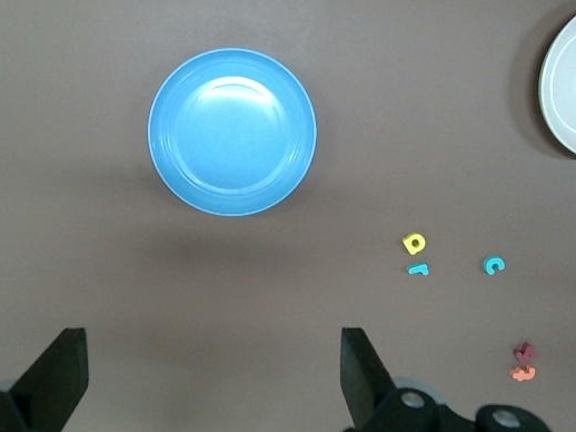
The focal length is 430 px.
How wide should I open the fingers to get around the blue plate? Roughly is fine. About 8 inches, judging by the image.
